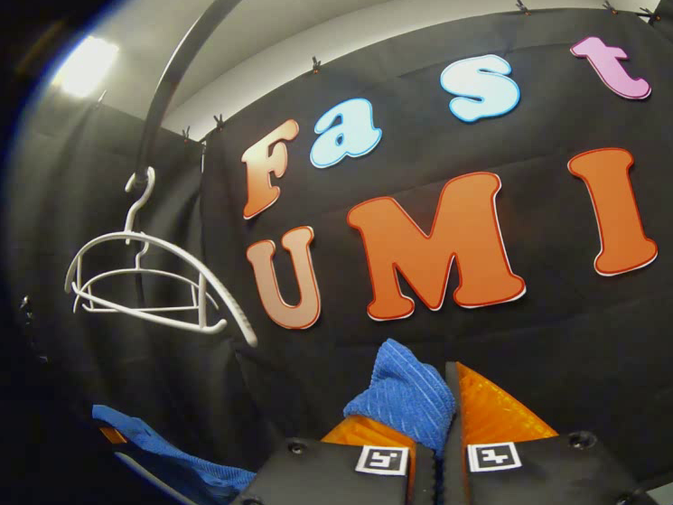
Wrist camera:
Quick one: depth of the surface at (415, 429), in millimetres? About 72 mm
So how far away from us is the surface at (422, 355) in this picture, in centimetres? About 60.7 cm
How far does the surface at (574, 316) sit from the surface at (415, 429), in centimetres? About 54.3 cm
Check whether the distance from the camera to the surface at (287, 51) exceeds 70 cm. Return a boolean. True
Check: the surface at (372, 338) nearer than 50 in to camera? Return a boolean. True
